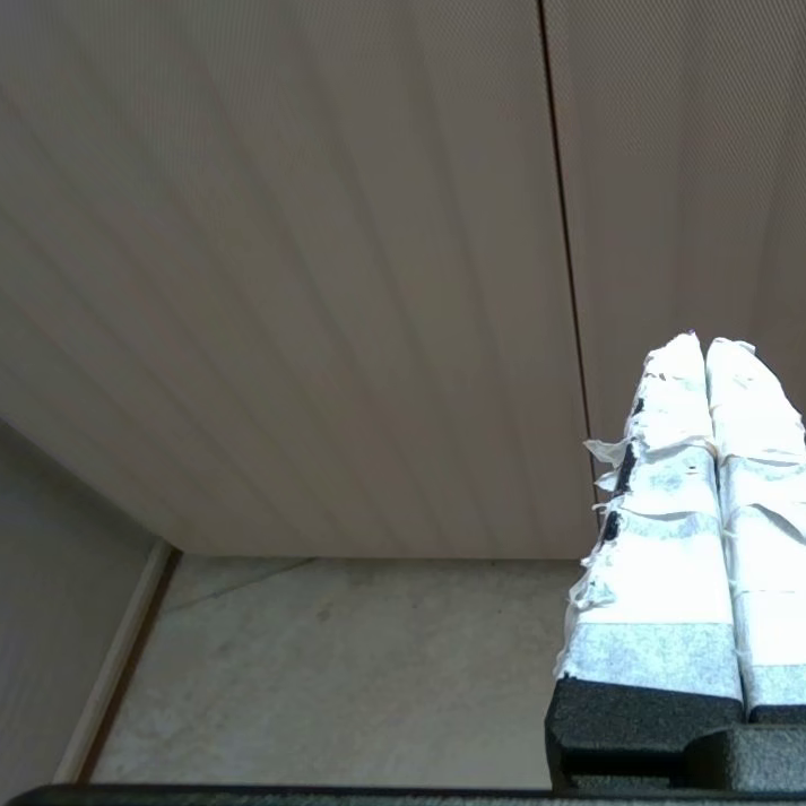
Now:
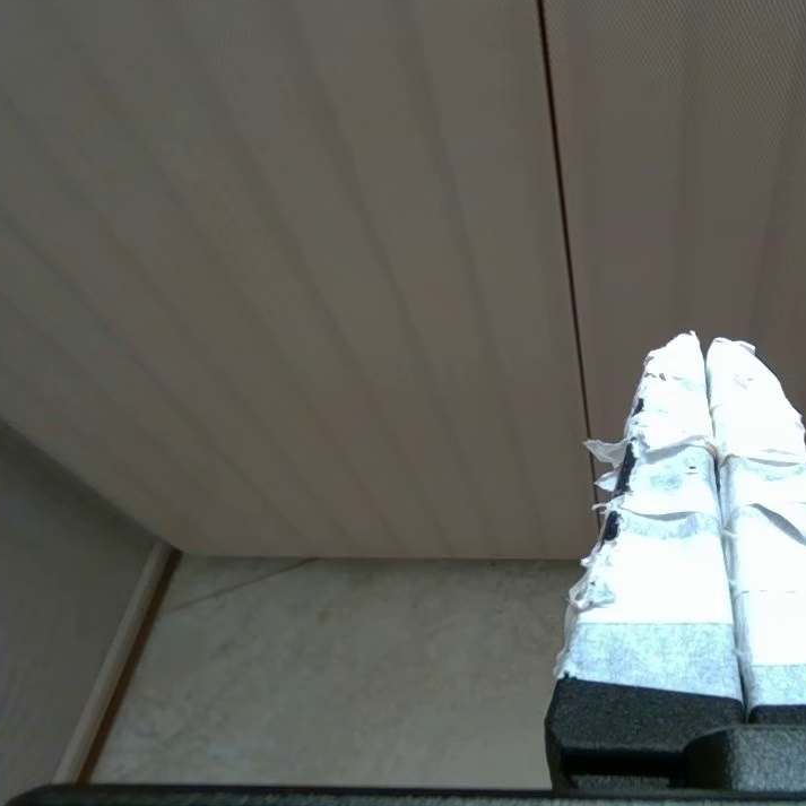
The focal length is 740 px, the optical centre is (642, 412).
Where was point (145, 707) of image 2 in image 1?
[145, 707]
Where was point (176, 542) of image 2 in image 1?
[177, 542]
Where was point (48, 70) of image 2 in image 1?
[46, 71]
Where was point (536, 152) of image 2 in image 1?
[535, 153]
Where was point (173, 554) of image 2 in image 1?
[174, 554]
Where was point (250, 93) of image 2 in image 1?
[249, 94]
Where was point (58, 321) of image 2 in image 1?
[57, 322]
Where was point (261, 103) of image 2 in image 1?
[260, 104]
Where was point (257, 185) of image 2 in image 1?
[256, 186]
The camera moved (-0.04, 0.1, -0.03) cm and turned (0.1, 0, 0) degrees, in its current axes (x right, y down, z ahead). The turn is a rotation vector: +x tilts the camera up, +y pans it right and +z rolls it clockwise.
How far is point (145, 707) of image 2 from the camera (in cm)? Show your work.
Match in image 1: (145, 707)
Lens distortion: small
With the camera's turn undone = (145, 707) rotated by (-0.1, 0, 0) degrees = (145, 708)
Parallax in y = 708 - 707 = 1 px, too small to triangulate
Depth by eye ~ 70.6 cm
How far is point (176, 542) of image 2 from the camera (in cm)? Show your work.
Match in image 1: (177, 542)
Lens distortion: small
With the camera's turn undone = (177, 542) rotated by (-0.1, 0, 0) degrees = (177, 543)
Parallax in x = 177 - 176 = 1 px, too small to triangulate
Depth by eye ~ 70.6 cm
